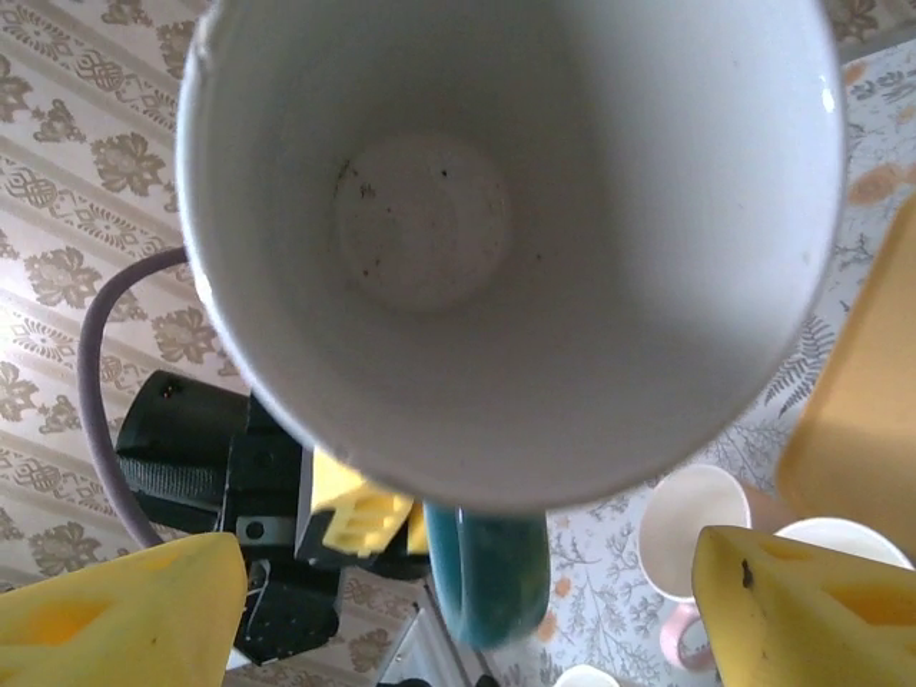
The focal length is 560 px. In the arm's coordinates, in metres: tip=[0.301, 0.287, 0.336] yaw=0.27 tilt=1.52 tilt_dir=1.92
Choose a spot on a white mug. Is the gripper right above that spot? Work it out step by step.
White mug: at (697, 497)
Spot straight below the gripper: right of the picture
Gap right in the picture: about -0.066 m
Gap up in the picture: about 0.192 m
Picture right, in the arm's axes = (cos(yaw), sin(yaw)) = (cos(0.27), sin(0.27)) = (0.964, 0.267)
Picture up, in the arm's axes = (-sin(yaw), cos(yaw)) = (-0.267, 0.964)
Move = gap right * picture right + gap up * picture up = -0.066 * (0.964, 0.267) + 0.192 * (-0.267, 0.964) = (-0.115, 0.167) m
New position = tip + move = (0.301, 0.287) + (-0.115, 0.167) = (0.186, 0.454) m
Length of the move = sqrt((-0.115)^2 + 0.167^2) = 0.203 m
Lined up (within 0.02 m)? 0.203 >= 0.02, so no
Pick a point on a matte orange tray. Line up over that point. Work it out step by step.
Matte orange tray: at (848, 464)
Spot straight below the gripper: right of the picture
Gap right in the picture: about 0.002 m
Gap up in the picture: about 0.208 m
Picture right, in the arm's axes = (cos(yaw), sin(yaw)) = (cos(0.27), sin(0.27)) = (0.964, 0.267)
Picture up, in the arm's axes = (-sin(yaw), cos(yaw)) = (-0.267, 0.964)
Move = gap right * picture right + gap up * picture up = 0.002 * (0.964, 0.267) + 0.208 * (-0.267, 0.964) = (-0.054, 0.201) m
New position = tip + move = (0.301, 0.287) + (-0.054, 0.201) = (0.247, 0.488) m
Length of the move = sqrt((-0.054)^2 + 0.201^2) = 0.208 m
Lined up before moving (within 0.02 m)? 0.208 >= 0.02, so no
